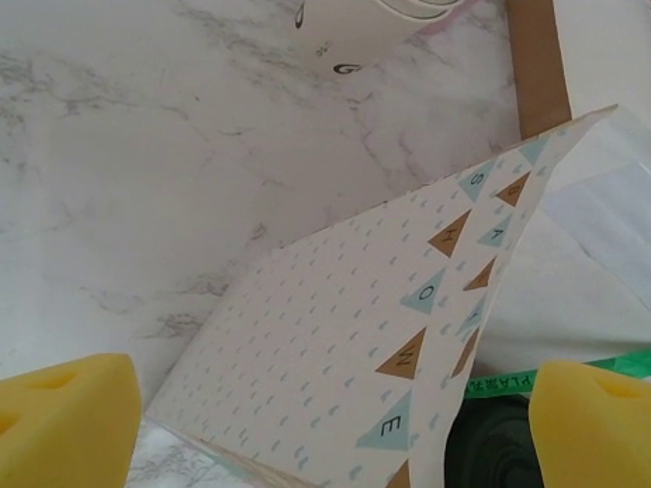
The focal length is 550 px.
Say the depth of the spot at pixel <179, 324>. Around 339 millimetres
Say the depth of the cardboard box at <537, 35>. Around 509 millimetres
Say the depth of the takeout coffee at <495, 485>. Around 256 millimetres
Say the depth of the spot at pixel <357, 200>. Around 417 millimetres
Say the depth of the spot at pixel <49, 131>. Around 325 millimetres
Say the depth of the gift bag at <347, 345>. Around 168 millimetres
